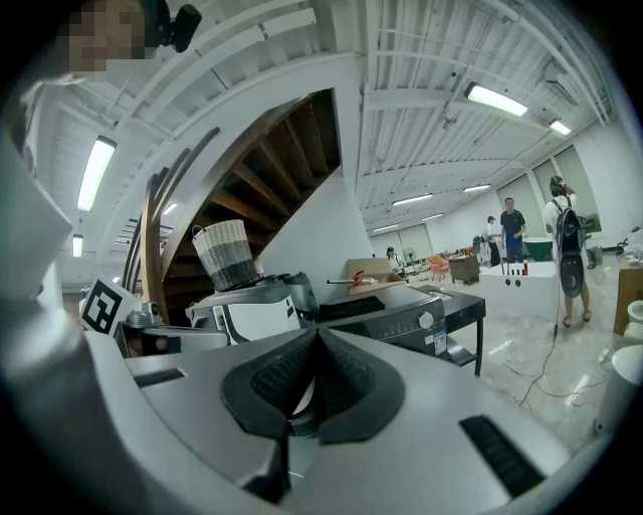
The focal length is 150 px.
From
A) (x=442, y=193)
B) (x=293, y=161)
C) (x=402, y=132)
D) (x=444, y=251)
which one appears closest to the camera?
(x=293, y=161)

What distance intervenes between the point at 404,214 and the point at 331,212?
12.799 ft

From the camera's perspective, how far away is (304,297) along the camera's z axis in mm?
1568

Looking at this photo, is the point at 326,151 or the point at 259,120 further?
the point at 326,151

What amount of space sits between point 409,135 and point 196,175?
2654 mm

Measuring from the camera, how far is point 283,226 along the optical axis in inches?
84.58

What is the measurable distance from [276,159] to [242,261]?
3.334 feet

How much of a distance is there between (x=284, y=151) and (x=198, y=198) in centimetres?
88.9

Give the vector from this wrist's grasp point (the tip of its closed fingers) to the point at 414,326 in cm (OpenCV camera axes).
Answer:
(38.7, 24.4, 43.8)

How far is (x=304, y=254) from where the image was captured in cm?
212.0

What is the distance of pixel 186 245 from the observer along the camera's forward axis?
3.484ft

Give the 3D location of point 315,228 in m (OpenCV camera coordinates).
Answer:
(-0.105, -0.374, 2.136)

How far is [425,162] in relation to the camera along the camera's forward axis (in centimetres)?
242.6

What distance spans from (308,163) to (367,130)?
877 millimetres

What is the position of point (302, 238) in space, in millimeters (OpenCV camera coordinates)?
(-290, -230, 2132)

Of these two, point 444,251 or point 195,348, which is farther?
point 444,251

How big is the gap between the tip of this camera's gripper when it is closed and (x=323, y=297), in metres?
2.034

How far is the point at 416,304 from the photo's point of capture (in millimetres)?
570

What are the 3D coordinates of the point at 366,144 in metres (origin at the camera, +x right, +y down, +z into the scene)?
(0.609, -1.575, 1.841)

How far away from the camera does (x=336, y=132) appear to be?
1484mm

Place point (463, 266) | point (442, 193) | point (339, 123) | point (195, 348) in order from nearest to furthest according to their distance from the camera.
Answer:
point (195, 348) → point (339, 123) → point (463, 266) → point (442, 193)

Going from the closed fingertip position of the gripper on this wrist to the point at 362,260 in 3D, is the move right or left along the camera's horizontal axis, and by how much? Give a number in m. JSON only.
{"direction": "right", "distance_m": 0.537}

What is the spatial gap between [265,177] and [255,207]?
39.8 cm

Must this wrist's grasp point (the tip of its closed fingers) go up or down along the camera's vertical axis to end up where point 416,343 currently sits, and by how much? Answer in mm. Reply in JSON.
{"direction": "down", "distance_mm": 322}

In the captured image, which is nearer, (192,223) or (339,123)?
(192,223)

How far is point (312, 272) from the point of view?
2.102 metres

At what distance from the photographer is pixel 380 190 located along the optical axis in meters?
3.416
